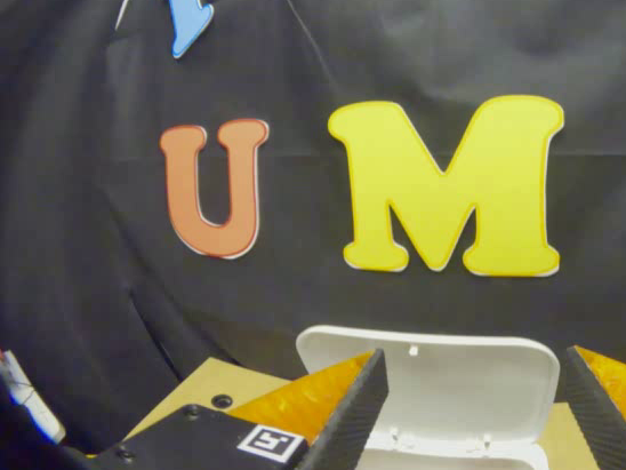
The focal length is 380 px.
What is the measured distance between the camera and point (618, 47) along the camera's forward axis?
29.8 centimetres

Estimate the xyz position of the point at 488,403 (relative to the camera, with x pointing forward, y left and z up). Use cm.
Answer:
(22.7, -11.4, -14.9)

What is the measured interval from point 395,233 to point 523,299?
22.9 centimetres

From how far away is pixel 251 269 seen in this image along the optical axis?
2.402ft

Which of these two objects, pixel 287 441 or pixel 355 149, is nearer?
pixel 287 441

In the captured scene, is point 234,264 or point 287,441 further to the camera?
point 234,264

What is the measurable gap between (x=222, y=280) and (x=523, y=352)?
68.5cm

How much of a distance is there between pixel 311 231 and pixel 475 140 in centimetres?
32.3

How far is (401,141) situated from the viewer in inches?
19.94

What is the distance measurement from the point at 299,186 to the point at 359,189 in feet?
0.373

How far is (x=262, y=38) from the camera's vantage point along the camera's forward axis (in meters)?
0.599

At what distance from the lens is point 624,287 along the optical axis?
380 mm

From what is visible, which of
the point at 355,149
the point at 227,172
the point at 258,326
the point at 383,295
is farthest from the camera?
the point at 258,326

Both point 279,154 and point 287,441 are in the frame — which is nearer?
point 287,441

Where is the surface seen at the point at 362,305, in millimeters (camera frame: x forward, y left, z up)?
(627, -80, -139)

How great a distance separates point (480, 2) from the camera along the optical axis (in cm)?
39.1

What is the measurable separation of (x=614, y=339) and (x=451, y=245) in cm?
32.4

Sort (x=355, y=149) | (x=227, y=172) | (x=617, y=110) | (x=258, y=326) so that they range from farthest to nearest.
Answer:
(x=258, y=326) > (x=227, y=172) > (x=355, y=149) > (x=617, y=110)

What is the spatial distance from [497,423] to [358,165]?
0.443 m

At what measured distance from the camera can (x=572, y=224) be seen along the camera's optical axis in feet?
1.332

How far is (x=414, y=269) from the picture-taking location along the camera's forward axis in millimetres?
557

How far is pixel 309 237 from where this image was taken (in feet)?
2.102

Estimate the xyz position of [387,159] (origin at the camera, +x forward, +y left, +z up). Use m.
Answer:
(0.525, -0.109, 0.127)
